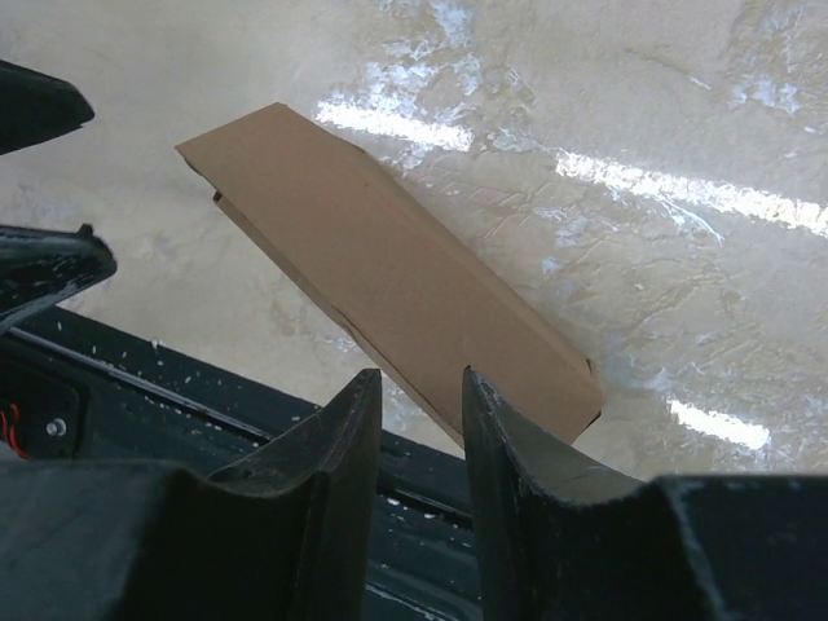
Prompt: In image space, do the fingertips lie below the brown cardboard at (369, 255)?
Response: Yes.

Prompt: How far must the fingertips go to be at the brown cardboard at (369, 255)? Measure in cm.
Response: The fingertips are 5.8 cm from the brown cardboard at (369, 255).

